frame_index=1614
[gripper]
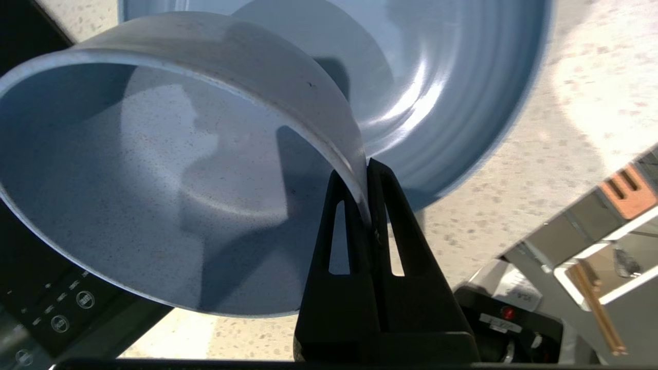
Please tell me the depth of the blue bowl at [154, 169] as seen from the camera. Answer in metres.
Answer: About 0.165 meters.
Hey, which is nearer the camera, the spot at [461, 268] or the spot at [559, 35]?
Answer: The spot at [559, 35].
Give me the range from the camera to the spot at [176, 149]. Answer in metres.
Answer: About 0.165 meters.
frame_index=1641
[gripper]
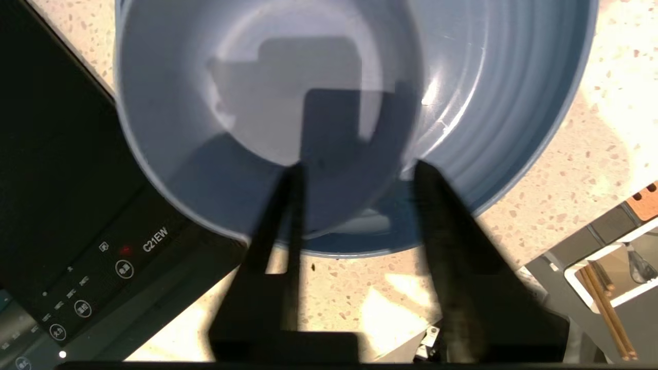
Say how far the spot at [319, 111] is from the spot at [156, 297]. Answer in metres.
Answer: About 0.159 meters.
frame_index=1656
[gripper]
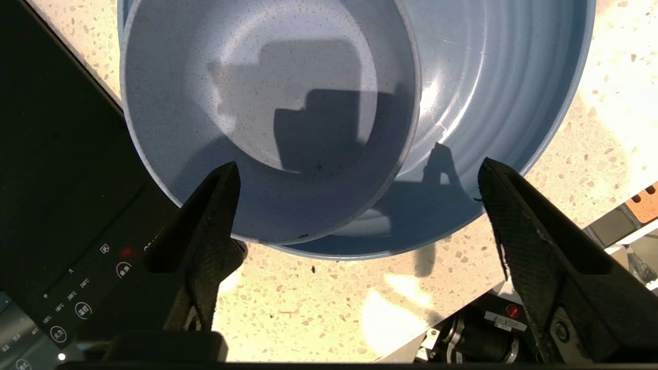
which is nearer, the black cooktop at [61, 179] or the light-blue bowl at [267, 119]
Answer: The light-blue bowl.
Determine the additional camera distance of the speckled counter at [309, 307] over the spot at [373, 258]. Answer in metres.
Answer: About 0.048 meters.
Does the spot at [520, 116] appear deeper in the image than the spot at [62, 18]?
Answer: No.
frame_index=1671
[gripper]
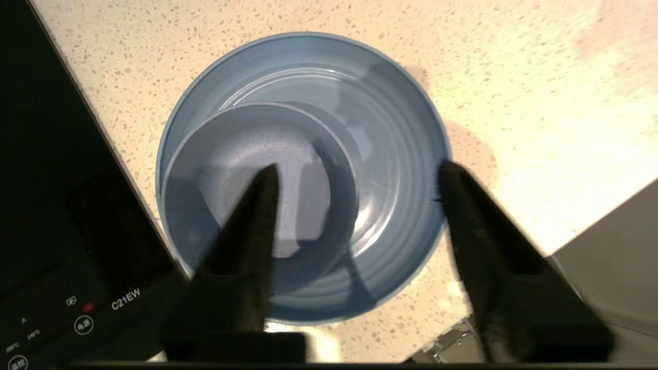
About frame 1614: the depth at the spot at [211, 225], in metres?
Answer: About 0.179 meters.
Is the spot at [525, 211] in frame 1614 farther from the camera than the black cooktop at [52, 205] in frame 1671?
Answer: No.
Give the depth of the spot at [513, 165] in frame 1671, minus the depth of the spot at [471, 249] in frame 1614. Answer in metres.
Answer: 0.058 meters.
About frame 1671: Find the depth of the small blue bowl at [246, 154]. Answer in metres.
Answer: About 0.244 meters.
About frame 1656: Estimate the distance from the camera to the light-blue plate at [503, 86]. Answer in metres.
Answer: About 0.147 meters.
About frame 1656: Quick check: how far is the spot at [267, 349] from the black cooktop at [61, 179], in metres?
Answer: About 0.173 meters.
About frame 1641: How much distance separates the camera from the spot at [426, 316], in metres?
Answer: About 0.183 meters.
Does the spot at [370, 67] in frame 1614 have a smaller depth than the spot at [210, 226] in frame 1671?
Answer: Yes.
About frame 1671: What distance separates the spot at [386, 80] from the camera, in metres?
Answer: About 0.235 meters.
